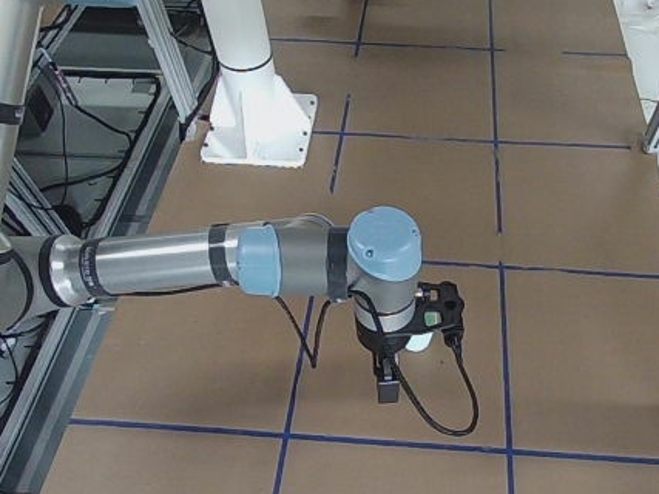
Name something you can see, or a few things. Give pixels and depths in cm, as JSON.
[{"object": "clear plastic bag", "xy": [650, 10], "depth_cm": 196.2}]
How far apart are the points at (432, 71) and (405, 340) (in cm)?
114.9
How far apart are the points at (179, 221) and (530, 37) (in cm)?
117.0
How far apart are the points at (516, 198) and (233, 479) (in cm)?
86.6
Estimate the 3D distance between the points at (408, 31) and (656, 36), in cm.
85.7
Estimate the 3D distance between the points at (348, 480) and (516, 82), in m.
1.186
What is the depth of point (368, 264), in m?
0.572
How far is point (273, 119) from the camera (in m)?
1.412
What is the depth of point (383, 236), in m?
0.575
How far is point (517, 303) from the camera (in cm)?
118.7
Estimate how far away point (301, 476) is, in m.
0.983
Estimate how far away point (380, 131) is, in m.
1.494
